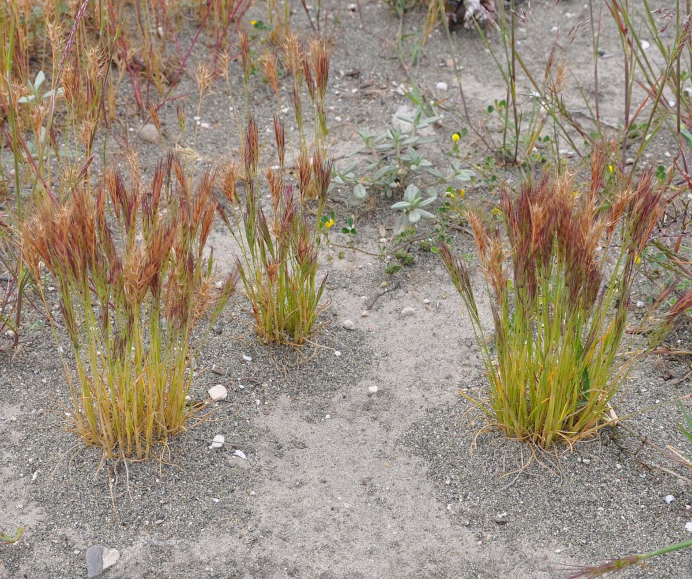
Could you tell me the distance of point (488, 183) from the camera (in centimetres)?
359

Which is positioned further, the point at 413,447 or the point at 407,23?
the point at 407,23

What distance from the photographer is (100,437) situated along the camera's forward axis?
2283 mm

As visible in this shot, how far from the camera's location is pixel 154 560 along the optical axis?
2.06 m

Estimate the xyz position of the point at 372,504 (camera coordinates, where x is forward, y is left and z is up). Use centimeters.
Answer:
(225, -7, -60)

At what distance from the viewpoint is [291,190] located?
2.41 metres

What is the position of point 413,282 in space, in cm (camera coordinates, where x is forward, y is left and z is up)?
(314, -26, 3)

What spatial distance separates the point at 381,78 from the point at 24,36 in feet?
6.07

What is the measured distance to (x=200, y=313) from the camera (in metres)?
2.12

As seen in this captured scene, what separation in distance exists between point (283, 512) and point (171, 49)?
3002mm

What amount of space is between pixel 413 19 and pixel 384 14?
0.18 metres

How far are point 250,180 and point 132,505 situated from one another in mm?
977

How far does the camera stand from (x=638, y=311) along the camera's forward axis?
2953 millimetres

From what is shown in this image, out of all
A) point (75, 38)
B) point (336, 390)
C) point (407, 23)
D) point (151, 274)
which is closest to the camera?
point (151, 274)

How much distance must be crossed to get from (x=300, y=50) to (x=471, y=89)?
1116 millimetres

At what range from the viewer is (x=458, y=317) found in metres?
2.98

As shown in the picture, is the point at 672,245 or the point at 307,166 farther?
the point at 672,245

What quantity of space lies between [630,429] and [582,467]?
226 millimetres

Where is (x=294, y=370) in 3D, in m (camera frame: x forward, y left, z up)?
(2.70, 0.17, -0.27)

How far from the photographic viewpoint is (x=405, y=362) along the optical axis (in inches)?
109

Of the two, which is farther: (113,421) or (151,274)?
(113,421)

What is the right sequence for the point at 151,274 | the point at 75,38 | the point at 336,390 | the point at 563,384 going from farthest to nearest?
the point at 75,38 > the point at 336,390 > the point at 563,384 > the point at 151,274

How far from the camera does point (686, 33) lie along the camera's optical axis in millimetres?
2246
